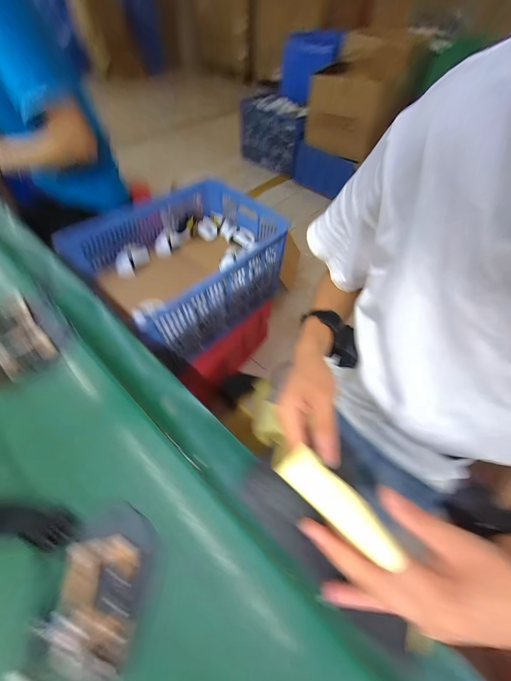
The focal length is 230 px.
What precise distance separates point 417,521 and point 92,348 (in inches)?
15.55

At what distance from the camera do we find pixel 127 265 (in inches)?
30.32

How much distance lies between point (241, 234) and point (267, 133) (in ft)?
5.08

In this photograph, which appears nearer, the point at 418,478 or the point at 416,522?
the point at 416,522

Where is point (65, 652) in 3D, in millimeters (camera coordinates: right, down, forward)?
(-143, 236, 172)

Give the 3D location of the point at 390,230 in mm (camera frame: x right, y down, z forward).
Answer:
(727, -592, 1222)

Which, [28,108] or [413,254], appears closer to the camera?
[28,108]

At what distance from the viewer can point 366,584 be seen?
0.18 m

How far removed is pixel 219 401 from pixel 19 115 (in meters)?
0.99

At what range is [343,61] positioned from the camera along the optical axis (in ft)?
4.00

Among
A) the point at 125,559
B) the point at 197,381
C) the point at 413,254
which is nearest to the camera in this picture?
the point at 125,559

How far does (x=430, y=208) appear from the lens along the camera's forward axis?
116.9 centimetres

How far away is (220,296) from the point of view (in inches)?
26.95

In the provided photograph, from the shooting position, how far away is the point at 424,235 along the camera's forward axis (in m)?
1.26

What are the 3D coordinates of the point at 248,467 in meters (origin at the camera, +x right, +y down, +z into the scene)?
(-0.008, 0.136, 0.243)

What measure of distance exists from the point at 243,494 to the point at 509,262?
189.4cm

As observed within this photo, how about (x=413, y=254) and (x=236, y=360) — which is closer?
(x=236, y=360)

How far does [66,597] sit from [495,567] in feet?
1.10

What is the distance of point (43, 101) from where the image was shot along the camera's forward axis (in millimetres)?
488

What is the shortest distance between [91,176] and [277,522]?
0.92 meters

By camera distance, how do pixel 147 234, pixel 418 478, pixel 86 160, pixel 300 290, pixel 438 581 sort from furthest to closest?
pixel 300 290 → pixel 147 234 → pixel 86 160 → pixel 418 478 → pixel 438 581

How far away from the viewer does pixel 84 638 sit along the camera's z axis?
176 mm

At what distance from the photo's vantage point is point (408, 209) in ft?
3.76
